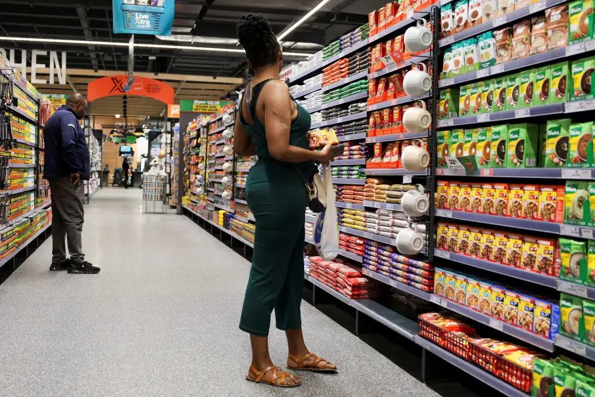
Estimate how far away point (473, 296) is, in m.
2.559
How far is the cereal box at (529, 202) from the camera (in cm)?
225.4
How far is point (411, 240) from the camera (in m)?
2.924
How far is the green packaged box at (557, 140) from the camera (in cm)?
214.1
